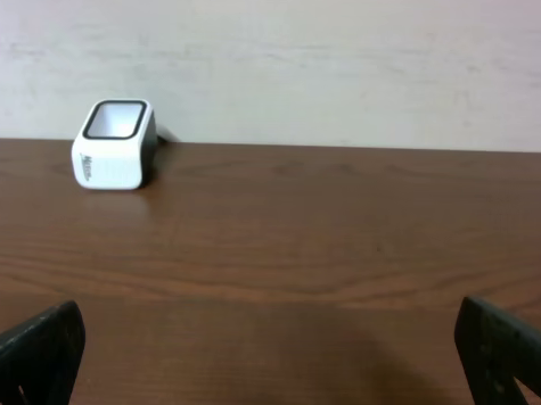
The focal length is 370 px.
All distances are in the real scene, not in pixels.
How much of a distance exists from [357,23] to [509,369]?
1.722ft

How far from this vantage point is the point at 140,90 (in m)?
0.56

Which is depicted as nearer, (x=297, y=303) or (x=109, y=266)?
(x=297, y=303)

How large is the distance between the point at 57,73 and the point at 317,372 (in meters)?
0.56

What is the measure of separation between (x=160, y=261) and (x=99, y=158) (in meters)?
0.17

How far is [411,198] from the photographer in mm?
477

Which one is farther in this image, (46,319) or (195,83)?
(195,83)

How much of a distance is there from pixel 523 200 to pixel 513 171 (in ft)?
0.29

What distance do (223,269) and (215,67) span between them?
327 mm

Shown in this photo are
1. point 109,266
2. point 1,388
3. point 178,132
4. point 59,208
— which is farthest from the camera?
point 178,132

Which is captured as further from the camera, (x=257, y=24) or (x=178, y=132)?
(x=178, y=132)

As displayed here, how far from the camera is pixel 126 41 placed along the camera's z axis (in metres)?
0.53

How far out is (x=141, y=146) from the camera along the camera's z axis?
0.46 meters

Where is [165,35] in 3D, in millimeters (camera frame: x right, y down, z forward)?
(-150, -239, 522)

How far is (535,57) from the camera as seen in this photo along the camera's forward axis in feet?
1.76

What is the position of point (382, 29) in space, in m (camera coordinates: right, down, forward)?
(0.156, -0.244, 0.516)

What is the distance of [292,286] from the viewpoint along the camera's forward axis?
1.109ft

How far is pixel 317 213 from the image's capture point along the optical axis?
1.446ft

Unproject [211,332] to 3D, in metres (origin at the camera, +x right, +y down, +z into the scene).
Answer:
(-0.047, 0.103, 0.293)

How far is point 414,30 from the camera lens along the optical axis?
51.7 centimetres

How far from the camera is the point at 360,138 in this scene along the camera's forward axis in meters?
0.60

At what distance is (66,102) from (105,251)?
0.33 m

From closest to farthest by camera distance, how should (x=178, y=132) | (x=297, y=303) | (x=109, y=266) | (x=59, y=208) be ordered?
(x=297, y=303) → (x=109, y=266) → (x=59, y=208) → (x=178, y=132)
